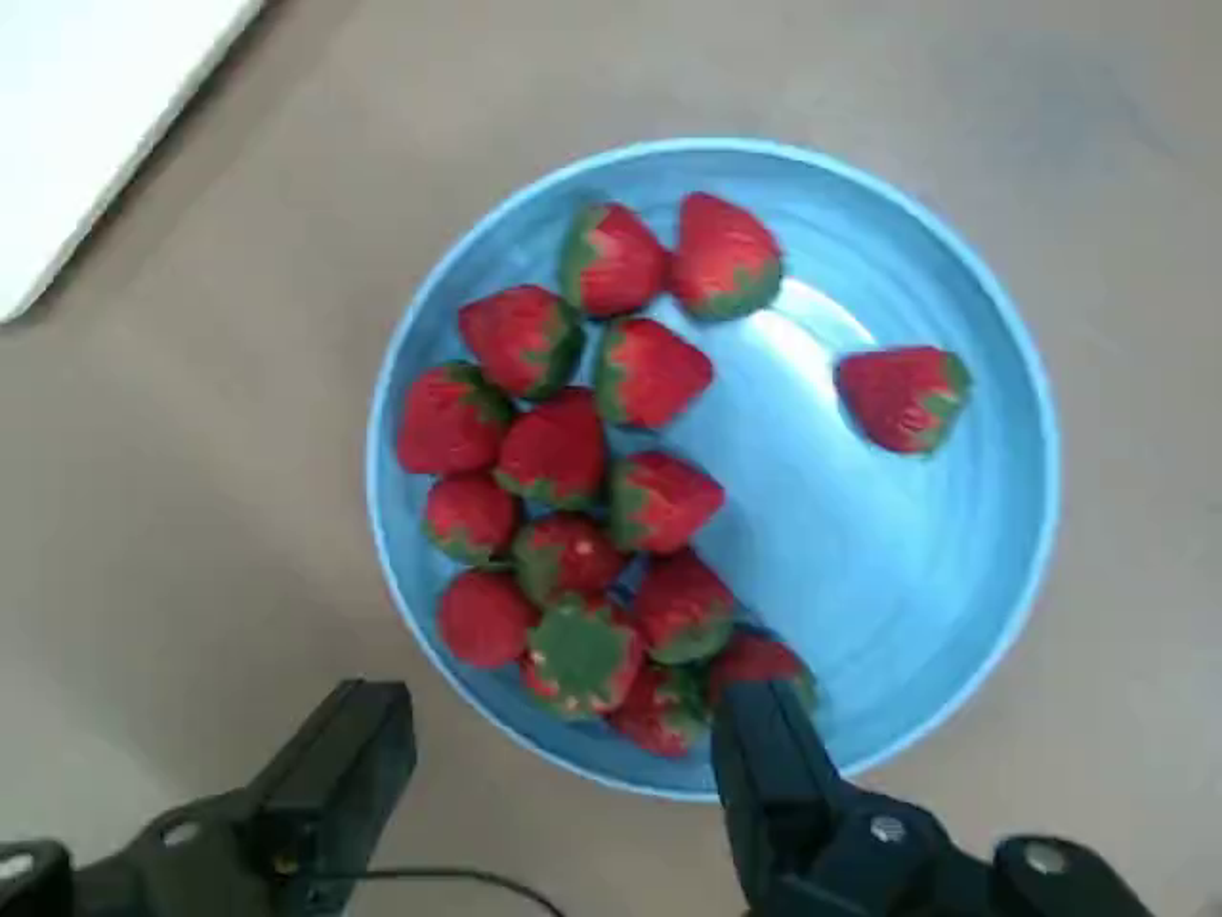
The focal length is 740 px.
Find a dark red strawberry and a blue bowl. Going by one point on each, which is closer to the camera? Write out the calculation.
Dark red strawberry: pixel (905, 392), depth ≈ 19.4 cm
Blue bowl: pixel (892, 568), depth ≈ 23.1 cm
Comparison: 19.4 < 23.1
Closer: dark red strawberry
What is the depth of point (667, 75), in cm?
21.1
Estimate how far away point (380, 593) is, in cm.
26.1
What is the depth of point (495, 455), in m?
0.219
